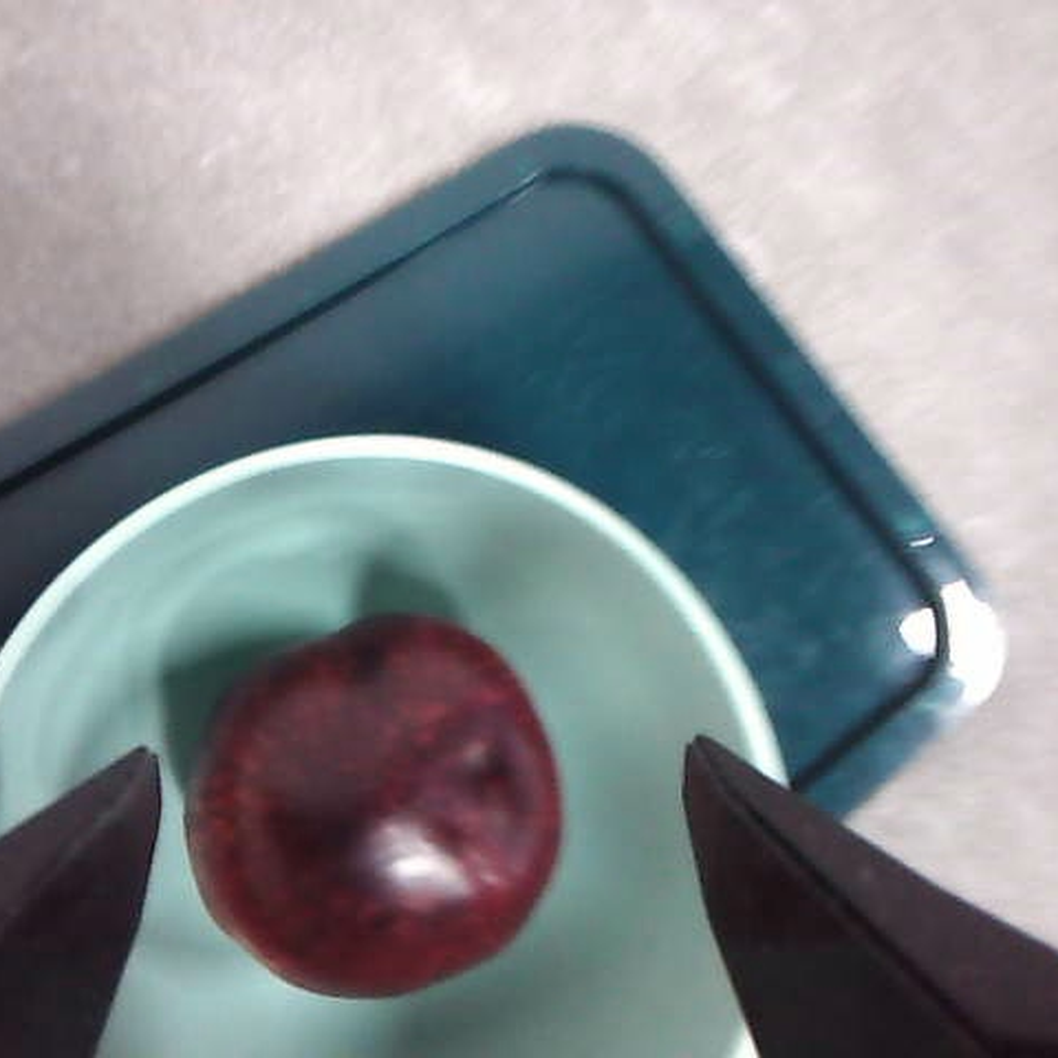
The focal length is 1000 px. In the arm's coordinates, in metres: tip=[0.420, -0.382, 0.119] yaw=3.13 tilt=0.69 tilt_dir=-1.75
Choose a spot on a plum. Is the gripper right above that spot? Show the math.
Plum: at (373, 803)
Going straight down, the gripper lands at: (408, 786)
Error right in the picture ≈ -0.005 m
Error up in the picture ≈ -0.002 m
Picture right, in the arm's axes = (cos(yaw), sin(yaw)) = (cos(3.13), sin(3.13)) = (-1.000, 0.012)
Picture up, in the arm's axes = (-sin(yaw), cos(yaw)) = (-0.012, -1.000)
Move = error right · picture right + error up · picture up = -0.005 · (-1.000, 0.012) + (-0.002) · (-0.012, -1.000) = (0.005, 0.002) m
Goal = tip + move = (0.420, -0.382) + (0.005, 0.002) = (0.425, -0.380) m
Length of the move = √(0.005² + 0.002²) = 0.005 m
Lined up (within 0.02 m)? 0.005 < 0.02, so yes
